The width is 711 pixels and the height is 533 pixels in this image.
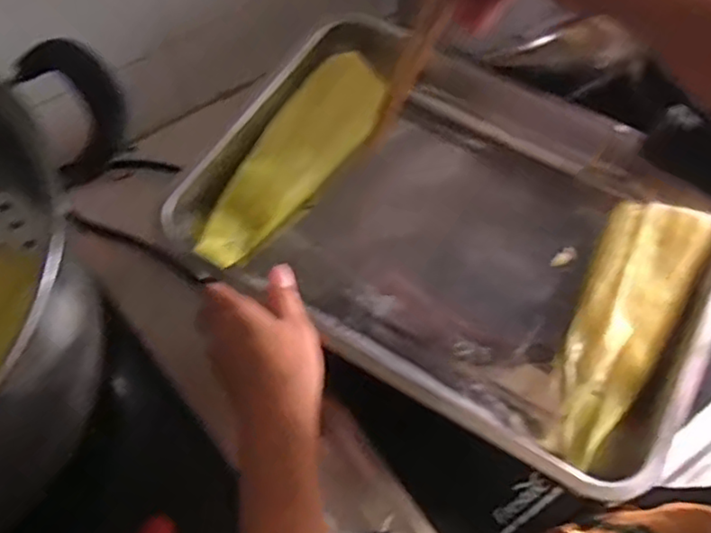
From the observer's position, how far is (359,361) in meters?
0.451

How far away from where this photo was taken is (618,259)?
0.524 metres

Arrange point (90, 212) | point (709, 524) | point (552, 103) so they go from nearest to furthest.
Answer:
point (709, 524) → point (552, 103) → point (90, 212)

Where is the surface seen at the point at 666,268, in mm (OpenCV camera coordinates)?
(234, 2, 521)

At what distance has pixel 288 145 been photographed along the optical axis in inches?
22.06

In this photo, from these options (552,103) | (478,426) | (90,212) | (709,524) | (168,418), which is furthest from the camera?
(90,212)

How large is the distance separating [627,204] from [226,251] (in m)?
0.323

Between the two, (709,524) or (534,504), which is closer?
(709,524)

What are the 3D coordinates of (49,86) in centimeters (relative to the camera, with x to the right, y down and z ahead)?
(-17.6, -10.3, 37.3)

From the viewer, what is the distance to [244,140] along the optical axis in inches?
20.99

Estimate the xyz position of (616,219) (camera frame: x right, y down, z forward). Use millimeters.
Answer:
(210, -38, 553)

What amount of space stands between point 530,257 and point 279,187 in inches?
8.28

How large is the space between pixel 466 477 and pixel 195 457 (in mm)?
218

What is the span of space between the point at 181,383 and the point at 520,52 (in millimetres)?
393

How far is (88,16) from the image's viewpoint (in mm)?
687

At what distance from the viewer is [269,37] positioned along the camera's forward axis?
28.19 inches

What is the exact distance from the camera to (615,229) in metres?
0.548

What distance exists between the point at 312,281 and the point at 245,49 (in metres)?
0.303

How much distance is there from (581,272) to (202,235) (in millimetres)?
298

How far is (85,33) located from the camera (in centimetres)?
69.9

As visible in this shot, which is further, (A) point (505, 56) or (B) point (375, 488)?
(A) point (505, 56)

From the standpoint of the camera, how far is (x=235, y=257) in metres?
0.517

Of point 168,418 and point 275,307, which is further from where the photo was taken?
point 168,418
